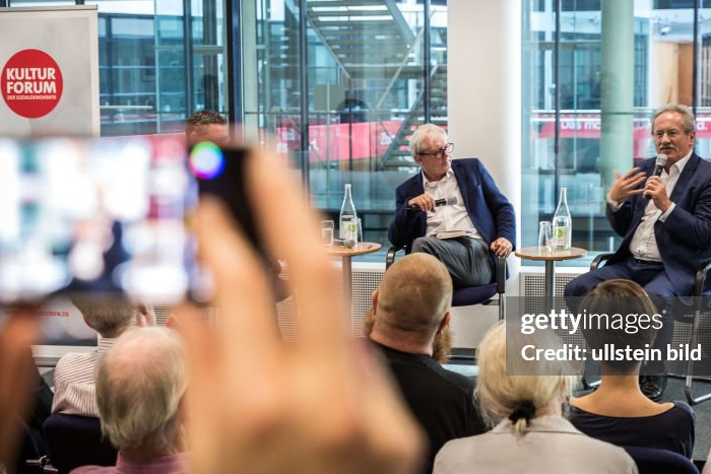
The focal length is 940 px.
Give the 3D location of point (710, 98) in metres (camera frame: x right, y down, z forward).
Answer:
(3.30, -1.28, 8.55)

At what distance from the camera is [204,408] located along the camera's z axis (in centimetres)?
23

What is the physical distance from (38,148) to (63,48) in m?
5.33

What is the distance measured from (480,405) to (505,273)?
113 inches

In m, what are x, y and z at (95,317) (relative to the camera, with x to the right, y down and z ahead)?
(-0.62, 0.19, 2.30)

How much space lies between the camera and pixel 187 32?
10661 mm

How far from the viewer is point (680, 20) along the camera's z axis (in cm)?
891

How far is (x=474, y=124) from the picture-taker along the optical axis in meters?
5.69

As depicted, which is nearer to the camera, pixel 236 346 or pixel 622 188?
pixel 236 346

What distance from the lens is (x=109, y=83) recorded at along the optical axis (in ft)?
36.9

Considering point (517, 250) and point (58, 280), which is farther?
point (517, 250)

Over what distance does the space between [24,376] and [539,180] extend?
29.8ft

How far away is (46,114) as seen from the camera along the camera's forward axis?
214 inches

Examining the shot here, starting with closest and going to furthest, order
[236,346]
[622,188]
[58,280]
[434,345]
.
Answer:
1. [236,346]
2. [58,280]
3. [434,345]
4. [622,188]

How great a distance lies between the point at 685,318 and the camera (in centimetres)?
450

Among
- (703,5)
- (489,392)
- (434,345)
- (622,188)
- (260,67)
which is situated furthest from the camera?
(260,67)

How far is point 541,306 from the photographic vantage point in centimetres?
547

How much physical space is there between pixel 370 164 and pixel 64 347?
520 centimetres

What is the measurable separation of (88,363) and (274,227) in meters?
2.41

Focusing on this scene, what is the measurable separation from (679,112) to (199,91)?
7.12 meters

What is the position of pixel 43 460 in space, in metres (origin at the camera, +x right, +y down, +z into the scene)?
(-0.85, 0.61, 2.61)

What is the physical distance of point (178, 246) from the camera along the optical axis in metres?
0.38

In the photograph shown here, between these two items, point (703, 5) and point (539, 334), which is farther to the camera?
point (703, 5)
